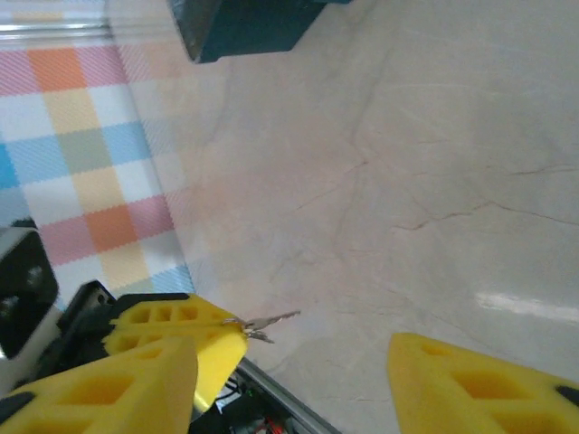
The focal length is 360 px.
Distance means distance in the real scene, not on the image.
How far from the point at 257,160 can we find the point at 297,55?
0.124 m

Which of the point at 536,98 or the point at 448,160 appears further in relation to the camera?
the point at 448,160

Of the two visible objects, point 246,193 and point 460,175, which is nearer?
point 460,175

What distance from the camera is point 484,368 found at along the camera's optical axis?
0.229 feet

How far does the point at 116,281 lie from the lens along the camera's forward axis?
0.779 metres

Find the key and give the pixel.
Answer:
[269,320]

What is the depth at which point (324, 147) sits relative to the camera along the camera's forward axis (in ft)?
0.864

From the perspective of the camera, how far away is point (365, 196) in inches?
9.52

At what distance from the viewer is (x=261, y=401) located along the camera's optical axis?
1.858 ft

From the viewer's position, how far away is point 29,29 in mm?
701

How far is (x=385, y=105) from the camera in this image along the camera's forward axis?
20.4cm

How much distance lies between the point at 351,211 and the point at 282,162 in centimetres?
9.0

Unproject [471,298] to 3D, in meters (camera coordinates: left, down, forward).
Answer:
(-0.103, 0.044, 0.195)

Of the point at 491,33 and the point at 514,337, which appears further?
the point at 514,337

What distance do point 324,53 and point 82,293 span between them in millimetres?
213

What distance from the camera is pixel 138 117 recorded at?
0.813 meters

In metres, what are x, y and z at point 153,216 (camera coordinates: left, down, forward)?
(0.306, -0.004, 0.822)

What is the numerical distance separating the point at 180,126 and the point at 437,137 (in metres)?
0.434
